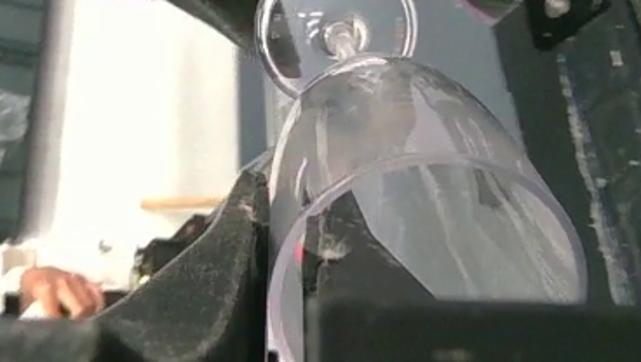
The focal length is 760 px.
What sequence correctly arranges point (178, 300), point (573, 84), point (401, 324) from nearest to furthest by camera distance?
point (401, 324) → point (178, 300) → point (573, 84)

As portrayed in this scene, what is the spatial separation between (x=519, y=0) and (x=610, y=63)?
0.11m

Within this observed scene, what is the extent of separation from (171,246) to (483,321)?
3.792ft

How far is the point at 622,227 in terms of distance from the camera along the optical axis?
480 mm

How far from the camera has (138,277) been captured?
3.734 ft

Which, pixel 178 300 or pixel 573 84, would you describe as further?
pixel 573 84

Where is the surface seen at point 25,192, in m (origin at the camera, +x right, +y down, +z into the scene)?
(-0.857, 0.029, 2.226)

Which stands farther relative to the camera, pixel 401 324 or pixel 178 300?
pixel 178 300

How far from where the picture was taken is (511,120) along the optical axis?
0.58 meters

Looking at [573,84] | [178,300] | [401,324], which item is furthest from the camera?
[573,84]

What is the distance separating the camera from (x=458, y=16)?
2.175ft

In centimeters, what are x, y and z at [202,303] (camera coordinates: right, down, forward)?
(-1.2, 1.3, 8.3)

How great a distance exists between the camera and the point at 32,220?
2.21 meters

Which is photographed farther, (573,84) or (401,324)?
(573,84)

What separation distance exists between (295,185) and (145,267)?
1.05 m

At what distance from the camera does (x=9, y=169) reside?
2.20m

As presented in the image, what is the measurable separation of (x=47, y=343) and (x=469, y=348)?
1.8cm

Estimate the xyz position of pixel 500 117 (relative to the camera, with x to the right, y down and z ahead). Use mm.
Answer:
(144, -51, 597)

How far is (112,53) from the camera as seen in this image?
2.48 metres

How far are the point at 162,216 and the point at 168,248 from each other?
1.25 metres

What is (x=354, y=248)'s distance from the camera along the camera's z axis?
101 millimetres

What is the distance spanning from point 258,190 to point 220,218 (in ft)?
0.05

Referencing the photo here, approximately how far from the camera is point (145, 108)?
8.102 feet
